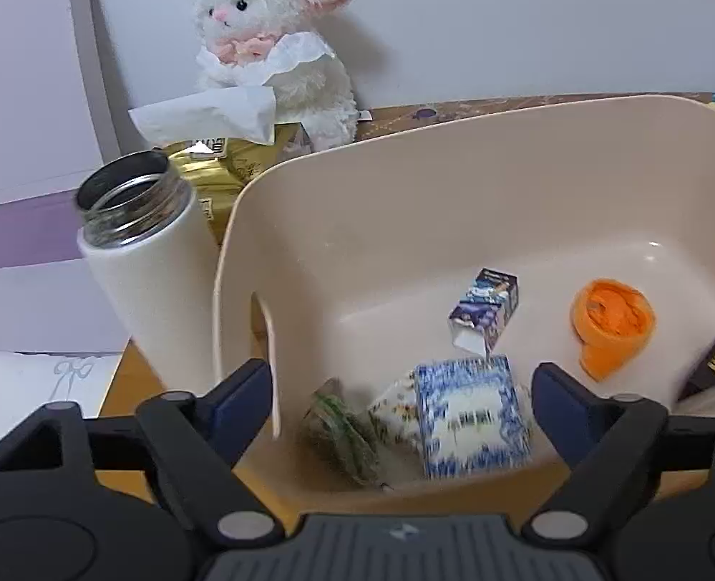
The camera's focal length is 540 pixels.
**How far does the camera sit from the small purple carton near (x=482, y=307) (metres)? Number only.**
0.299

**Would you say the gold tissue pack near (x=217, y=158) lies more than 0.7 metres from where the camera is? Write 1 for yes and 0 for no.**
0

**Report the point-to-point distance between the white flask near (x=144, y=277) and the white plush lamb near (x=268, y=46). Report lengths in metres. Number only.**
0.282

**So how much further back is the cream plastic bin near (x=545, y=160) than the blue-and-white patterned box near (x=472, y=423), then (metres)? Number only.**
0.072

